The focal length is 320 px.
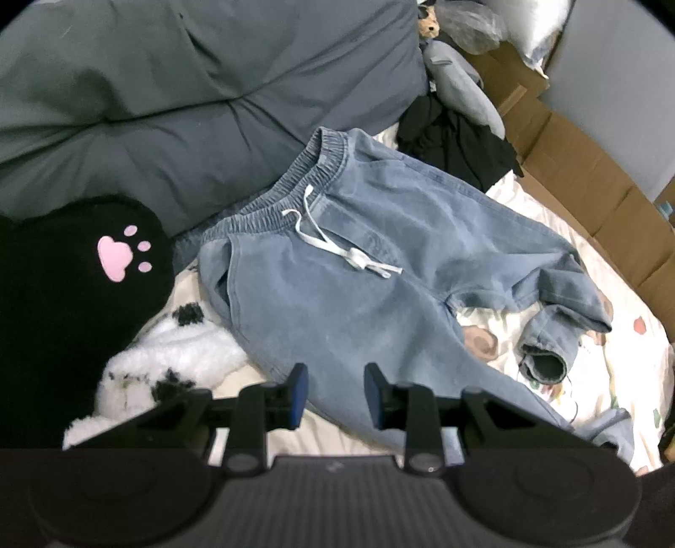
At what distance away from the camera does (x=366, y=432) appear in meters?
0.318

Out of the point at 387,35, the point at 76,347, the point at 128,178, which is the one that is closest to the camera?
the point at 76,347

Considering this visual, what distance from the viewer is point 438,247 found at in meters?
0.432

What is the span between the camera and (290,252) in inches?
16.15

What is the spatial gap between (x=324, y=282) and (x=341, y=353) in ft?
0.314

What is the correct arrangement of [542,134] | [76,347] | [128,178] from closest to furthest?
1. [76,347]
2. [128,178]
3. [542,134]

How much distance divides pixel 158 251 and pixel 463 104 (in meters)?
0.575

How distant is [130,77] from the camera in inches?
8.86

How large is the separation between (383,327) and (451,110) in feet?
1.509

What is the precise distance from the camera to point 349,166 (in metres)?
0.467

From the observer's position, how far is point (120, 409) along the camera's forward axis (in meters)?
0.261

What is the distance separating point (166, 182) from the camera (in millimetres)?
340

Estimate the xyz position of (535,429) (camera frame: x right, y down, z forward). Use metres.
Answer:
(0.051, 0.034, 0.064)

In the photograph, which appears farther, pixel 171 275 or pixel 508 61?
pixel 508 61

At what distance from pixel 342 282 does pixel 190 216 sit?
240 mm

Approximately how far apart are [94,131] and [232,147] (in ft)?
0.653

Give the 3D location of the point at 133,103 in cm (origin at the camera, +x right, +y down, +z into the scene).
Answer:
(-23.6, -22.6, 25.1)

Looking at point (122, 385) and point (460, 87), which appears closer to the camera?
point (122, 385)

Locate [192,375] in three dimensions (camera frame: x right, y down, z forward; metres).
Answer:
(-0.152, 0.081, 0.293)

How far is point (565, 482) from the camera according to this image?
4.3 cm

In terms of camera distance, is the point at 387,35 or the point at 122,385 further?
the point at 387,35

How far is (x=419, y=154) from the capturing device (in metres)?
0.511

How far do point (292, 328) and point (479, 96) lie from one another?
0.546 m
